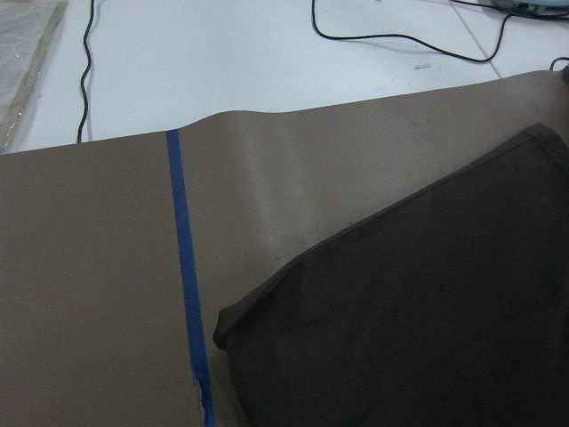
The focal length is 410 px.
The scene depth at the spot at pixel (318, 237) is 30.2 cm.
Relative to the camera, the spot at pixel (108, 36) sits at a depth of 56.0 cm.
In this image, the depth of the spot at pixel (268, 85) is roughly 52.1 cm.
